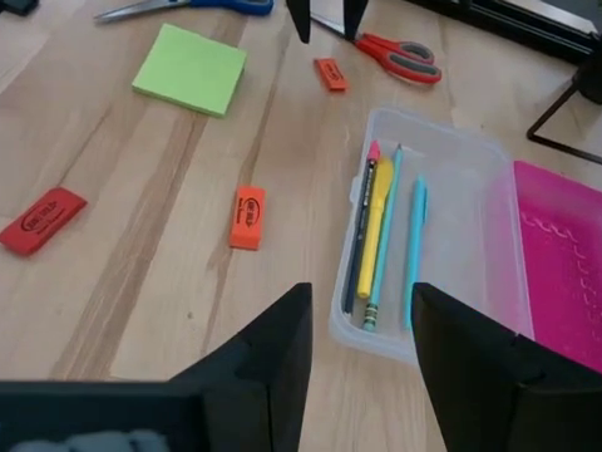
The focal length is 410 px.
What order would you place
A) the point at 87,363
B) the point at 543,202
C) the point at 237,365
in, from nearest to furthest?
1. the point at 237,365
2. the point at 87,363
3. the point at 543,202

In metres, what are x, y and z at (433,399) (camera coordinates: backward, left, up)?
(-0.088, -0.029, -0.039)

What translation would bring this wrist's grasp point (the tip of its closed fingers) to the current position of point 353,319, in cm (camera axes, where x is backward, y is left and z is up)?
(-16.3, -1.9, -4.4)

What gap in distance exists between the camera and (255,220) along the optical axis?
0.292m

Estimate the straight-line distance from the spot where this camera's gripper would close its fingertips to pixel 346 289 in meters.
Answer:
0.169

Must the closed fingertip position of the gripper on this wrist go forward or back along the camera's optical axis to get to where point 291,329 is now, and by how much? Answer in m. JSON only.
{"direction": "back", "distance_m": 0.033}

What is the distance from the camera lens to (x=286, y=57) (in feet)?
1.359

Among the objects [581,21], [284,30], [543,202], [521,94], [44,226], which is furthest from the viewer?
[581,21]

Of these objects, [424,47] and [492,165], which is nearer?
[492,165]

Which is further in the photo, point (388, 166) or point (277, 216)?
point (388, 166)

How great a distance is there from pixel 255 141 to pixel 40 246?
0.171 m

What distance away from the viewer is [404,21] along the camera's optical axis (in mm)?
522

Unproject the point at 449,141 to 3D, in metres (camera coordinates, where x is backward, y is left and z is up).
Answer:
(-0.367, -0.137, 0.078)

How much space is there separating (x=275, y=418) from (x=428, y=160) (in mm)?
353

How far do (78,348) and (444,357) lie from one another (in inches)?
8.37

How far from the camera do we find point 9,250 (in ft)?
0.804

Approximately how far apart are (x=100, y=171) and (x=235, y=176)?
93 mm

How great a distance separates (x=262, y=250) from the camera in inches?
11.30

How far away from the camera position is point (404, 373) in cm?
26.3

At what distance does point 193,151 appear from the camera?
319mm

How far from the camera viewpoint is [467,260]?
1.070 ft

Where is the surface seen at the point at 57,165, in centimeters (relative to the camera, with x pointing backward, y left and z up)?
(-28.4, 16.7, 4.2)

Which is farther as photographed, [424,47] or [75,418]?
[424,47]

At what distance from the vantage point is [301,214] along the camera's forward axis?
0.312 m

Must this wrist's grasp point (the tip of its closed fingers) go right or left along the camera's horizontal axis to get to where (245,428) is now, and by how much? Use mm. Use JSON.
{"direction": "left", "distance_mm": 23}

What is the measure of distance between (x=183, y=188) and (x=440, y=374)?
9.86 inches

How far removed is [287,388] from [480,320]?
0.040 m
